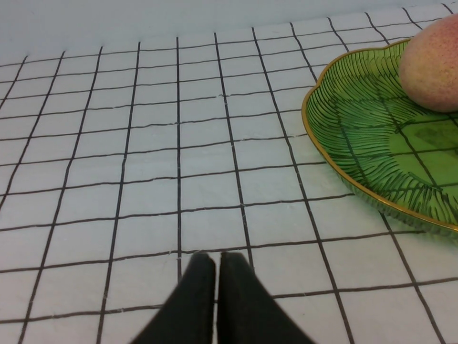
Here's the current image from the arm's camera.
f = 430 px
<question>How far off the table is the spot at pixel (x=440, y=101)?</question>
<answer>It's 1.9 cm up.</answer>
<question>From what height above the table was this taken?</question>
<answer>The camera is at 23.5 cm.</answer>
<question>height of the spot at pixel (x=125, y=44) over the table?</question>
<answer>Its height is 0.0 cm.</answer>
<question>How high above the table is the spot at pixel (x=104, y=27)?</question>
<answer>It's 2.2 cm up.</answer>
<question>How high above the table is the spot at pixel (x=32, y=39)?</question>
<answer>Its height is 1.8 cm.</answer>
